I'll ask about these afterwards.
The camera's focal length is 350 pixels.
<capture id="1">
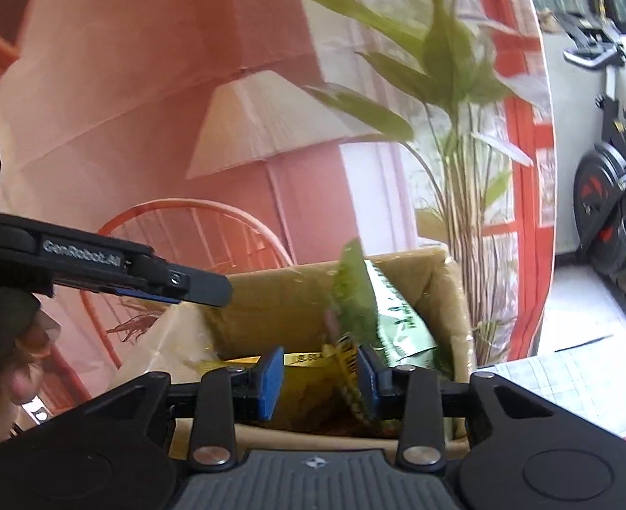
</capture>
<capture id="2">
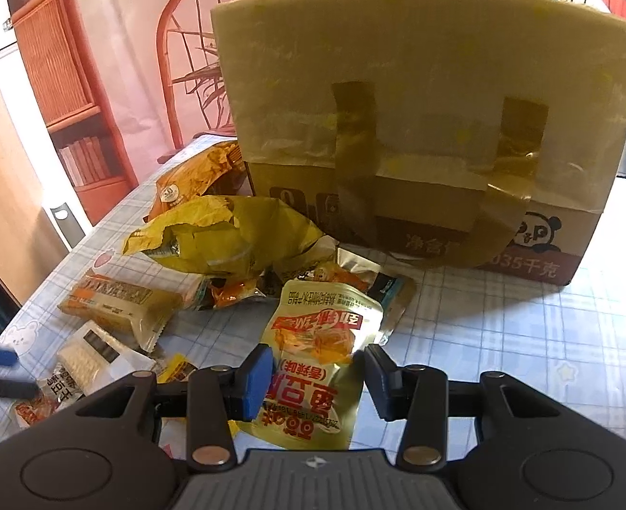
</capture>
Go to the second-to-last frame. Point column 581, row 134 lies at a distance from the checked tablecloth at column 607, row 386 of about 123 cm.
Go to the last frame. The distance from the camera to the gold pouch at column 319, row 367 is 14 cm.
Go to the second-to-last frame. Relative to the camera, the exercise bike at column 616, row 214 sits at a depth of 91 cm.
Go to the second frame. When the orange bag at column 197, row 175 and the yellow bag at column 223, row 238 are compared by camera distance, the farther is the orange bag.
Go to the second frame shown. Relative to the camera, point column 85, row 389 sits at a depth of 20 cm.
